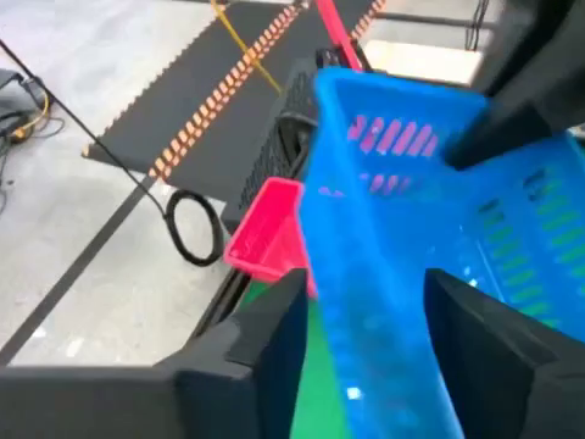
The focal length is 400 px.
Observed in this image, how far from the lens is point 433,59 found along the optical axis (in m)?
0.605

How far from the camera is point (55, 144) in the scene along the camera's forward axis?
2.118m

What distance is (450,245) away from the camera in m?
0.184

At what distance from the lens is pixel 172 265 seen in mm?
1529

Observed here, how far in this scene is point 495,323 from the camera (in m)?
0.069

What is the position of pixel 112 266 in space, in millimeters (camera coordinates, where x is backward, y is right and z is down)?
(-1589, -688, 181)

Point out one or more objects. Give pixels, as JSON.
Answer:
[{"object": "wall there", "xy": [363, 329]}]

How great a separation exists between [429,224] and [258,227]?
0.928ft

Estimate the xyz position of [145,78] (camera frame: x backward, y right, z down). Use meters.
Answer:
(-2.284, -0.810, -0.784)

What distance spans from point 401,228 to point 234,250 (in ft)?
0.869

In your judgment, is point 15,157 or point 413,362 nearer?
point 413,362

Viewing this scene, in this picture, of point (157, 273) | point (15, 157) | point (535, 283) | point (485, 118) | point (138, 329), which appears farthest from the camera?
point (15, 157)

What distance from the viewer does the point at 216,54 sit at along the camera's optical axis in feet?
7.423

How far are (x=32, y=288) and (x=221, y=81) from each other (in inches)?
50.01

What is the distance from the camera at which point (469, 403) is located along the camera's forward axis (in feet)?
0.250

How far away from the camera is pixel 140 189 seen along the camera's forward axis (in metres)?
1.791

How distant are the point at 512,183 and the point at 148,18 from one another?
9.933 ft

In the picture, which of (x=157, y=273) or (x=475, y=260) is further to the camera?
(x=157, y=273)
